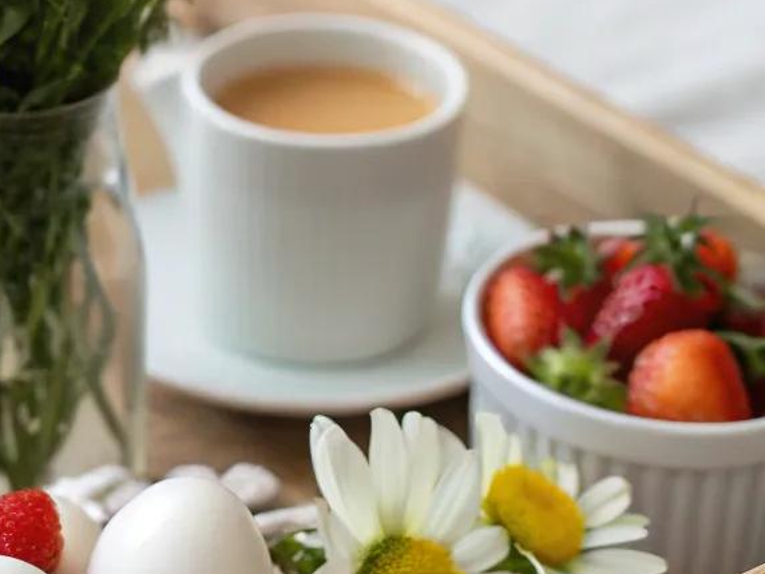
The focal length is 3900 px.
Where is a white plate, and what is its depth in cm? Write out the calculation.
Location: (309, 379)
Endpoints: (150, 337), (458, 317)
Size in pixels = sqrt((458 - 150)^2 + (337 - 317)^2) = 309 px
Actual size: about 9.0 cm
Depth = focal length * actual size / size in pixels = 3900 * 9.0 / 309 = 113.6 cm
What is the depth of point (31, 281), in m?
1.047
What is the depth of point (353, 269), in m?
1.113
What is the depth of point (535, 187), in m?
1.201
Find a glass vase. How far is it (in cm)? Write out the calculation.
Location: (14, 303)
Endpoints: (2, 491), (27, 114)
Size in pixels = sqrt((27 - 2)^2 + (491 - 114)^2) = 378 px
Actual size: about 10.2 cm
Depth = focal length * actual size / size in pixels = 3900 * 10.2 / 378 = 105.2 cm
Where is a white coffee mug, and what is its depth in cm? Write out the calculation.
Location: (309, 192)
Endpoints: (285, 15), (339, 360)
Size in pixels = sqrt((339 - 285)^2 + (360 - 15)^2) = 349 px
Actual size: about 10.0 cm
Depth = focal length * actual size / size in pixels = 3900 * 10.0 / 349 = 111.7 cm
